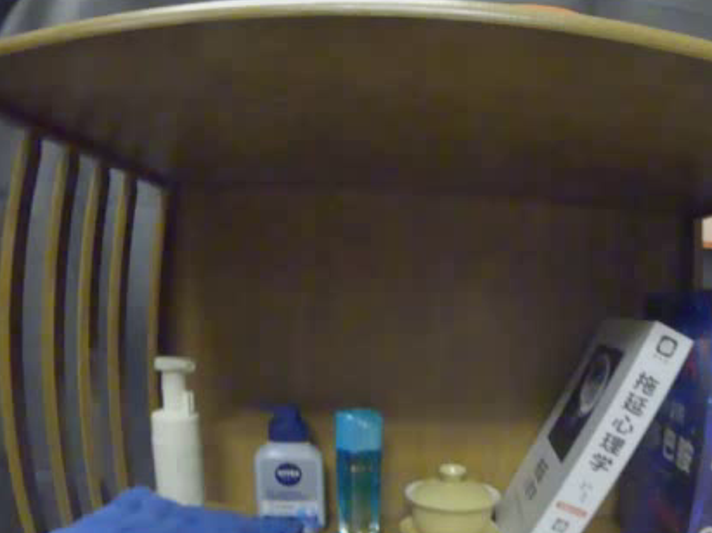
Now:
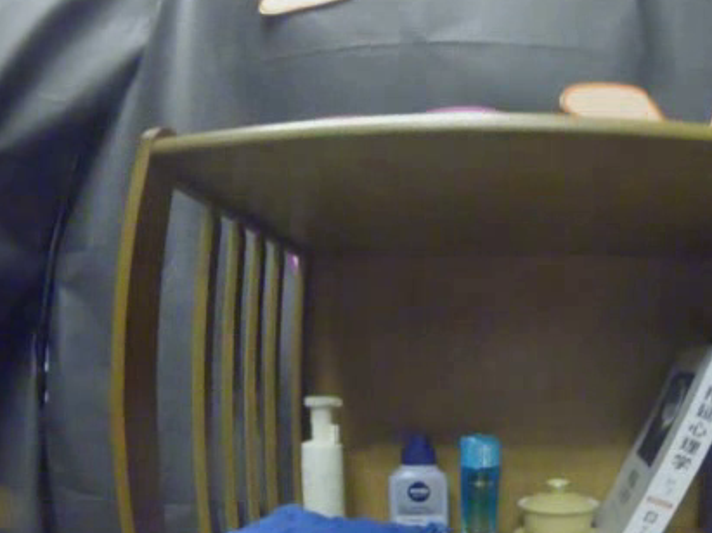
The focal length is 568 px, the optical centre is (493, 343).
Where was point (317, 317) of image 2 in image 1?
[181, 264]
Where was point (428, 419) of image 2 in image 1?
[301, 390]
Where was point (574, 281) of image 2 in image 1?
[483, 230]
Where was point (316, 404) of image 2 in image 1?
[166, 366]
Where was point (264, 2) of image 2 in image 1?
out of view
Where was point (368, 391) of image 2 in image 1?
[233, 354]
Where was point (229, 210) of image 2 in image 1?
[57, 132]
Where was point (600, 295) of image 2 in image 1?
[513, 248]
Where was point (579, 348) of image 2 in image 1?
[483, 310]
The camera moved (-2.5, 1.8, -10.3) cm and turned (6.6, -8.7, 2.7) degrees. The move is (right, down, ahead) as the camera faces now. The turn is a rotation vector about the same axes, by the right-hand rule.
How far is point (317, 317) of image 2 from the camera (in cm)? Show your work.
In image 1: (181, 264)
Lens distortion: too large to triangulate
Estimated depth: about 65.2 cm
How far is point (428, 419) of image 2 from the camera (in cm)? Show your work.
In image 1: (301, 390)
Lens distortion: too large to triangulate
Estimated depth: about 64.5 cm
